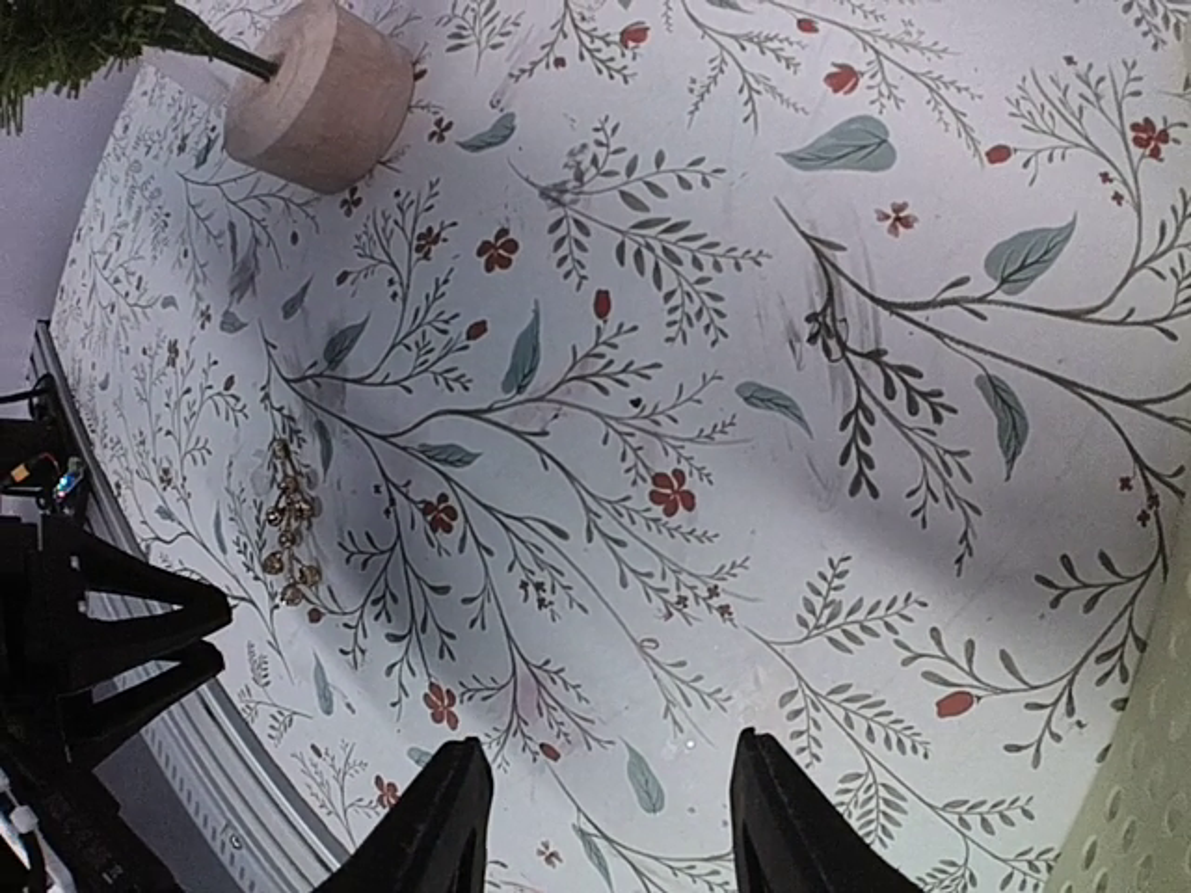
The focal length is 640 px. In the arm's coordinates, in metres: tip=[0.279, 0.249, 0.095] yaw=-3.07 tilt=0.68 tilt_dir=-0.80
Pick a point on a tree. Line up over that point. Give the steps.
Tree: at (108, 38)
Where the gripper would land: (747, 640)
Gap right in the image ≈ -0.165 m
Gap up in the image ≈ 0.199 m
Image right, in the arm's axes = (cos(yaw), sin(yaw)) = (cos(-3.07), sin(-3.07)) = (-0.997, -0.072)
Image up, in the arm's axes = (-sin(yaw), cos(yaw)) = (0.072, -0.997)
Move = gap right · image right + gap up · image up = -0.165 · (-0.997, -0.072) + 0.199 · (0.072, -0.997) = (0.179, -0.187) m
New position = tip + move = (0.279, 0.249) + (0.179, -0.187) = (0.458, 0.062) m
Distance to move = √(0.179² + (-0.187)²) = 0.259 m
Already lined up (within 0.02 m)? 0.259 ≥ 0.02, so no
